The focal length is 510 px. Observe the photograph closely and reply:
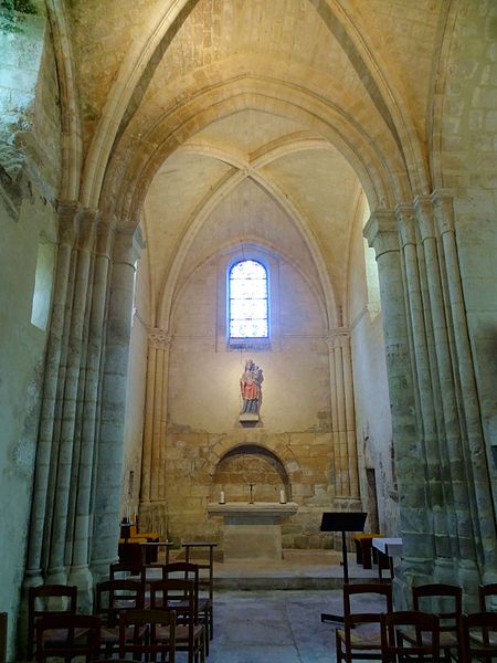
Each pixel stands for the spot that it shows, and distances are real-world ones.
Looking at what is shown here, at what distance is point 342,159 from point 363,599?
29.0ft

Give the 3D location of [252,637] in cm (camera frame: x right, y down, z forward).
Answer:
(5, 360, 603)

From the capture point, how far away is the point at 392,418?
22.8 feet

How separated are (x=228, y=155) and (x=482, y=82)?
593 centimetres

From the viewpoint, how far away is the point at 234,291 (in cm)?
1529

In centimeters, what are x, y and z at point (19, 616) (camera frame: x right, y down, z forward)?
(-242, 300, 541)

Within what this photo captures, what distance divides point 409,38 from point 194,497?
11.2 meters

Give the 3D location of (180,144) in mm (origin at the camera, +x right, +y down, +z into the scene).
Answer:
(-1129, -3112, 8516)

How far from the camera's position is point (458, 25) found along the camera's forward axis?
22.8 feet

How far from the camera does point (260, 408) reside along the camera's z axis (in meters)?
14.1

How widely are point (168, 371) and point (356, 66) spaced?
362 inches

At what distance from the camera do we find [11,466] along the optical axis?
544 centimetres

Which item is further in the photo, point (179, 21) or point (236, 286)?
point (236, 286)

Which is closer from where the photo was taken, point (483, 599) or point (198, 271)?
point (483, 599)

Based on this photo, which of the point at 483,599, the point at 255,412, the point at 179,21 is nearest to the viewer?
the point at 483,599

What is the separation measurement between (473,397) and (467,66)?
4597 mm

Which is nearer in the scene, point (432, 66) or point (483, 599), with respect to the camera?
point (483, 599)

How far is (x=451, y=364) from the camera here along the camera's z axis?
649 centimetres

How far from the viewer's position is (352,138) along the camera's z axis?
8.14 meters

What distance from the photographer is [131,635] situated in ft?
14.4

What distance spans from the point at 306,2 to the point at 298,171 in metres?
4.99

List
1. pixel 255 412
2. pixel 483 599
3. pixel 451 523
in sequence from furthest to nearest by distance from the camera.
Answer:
1. pixel 255 412
2. pixel 451 523
3. pixel 483 599

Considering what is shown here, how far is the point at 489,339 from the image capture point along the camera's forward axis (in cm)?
648
